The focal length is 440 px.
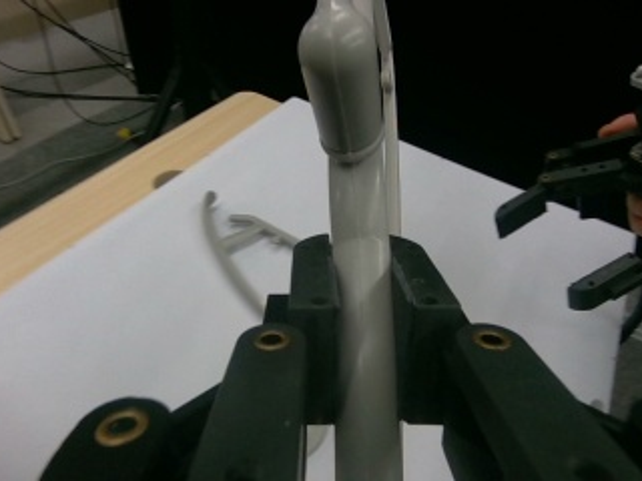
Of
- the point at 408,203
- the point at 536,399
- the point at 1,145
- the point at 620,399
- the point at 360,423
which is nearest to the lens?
the point at 536,399

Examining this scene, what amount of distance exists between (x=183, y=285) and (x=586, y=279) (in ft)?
1.06

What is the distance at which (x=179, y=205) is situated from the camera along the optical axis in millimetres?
477

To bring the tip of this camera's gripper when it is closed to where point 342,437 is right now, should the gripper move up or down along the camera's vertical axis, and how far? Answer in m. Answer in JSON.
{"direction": "down", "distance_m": 0.032}

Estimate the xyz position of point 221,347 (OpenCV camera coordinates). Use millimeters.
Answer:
(-84, 91, 368)

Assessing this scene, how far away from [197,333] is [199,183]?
19.9cm

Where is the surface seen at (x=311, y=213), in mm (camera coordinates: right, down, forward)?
(-10, -31, 491)

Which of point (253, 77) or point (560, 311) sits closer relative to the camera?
point (560, 311)

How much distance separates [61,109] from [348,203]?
1.87 meters

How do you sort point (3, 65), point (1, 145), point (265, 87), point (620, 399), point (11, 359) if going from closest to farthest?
1. point (11, 359)
2. point (620, 399)
3. point (265, 87)
4. point (1, 145)
5. point (3, 65)

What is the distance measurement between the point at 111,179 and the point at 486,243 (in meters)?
0.45

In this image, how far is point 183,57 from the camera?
133.1 centimetres

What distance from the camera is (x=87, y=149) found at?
4.863 ft

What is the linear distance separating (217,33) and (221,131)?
830 millimetres

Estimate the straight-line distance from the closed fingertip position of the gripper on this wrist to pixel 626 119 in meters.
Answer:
0.28

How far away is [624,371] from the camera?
1015mm

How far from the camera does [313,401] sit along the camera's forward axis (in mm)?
81

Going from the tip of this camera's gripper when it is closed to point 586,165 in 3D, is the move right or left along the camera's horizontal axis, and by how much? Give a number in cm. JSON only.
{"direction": "right", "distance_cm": 16.6}

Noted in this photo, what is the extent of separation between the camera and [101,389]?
332 millimetres

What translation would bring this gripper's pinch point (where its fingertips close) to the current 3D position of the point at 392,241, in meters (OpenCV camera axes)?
(0.009, -0.006, 0.003)

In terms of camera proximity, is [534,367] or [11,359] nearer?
[534,367]

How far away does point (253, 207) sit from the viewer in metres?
0.49

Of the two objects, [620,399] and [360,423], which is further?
[620,399]

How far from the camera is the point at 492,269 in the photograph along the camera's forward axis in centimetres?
46.6

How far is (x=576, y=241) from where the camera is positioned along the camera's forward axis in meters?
0.51

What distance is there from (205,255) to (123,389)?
147 millimetres

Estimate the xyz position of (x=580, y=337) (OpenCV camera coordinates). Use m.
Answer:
(0.251, 0.094, 0.419)
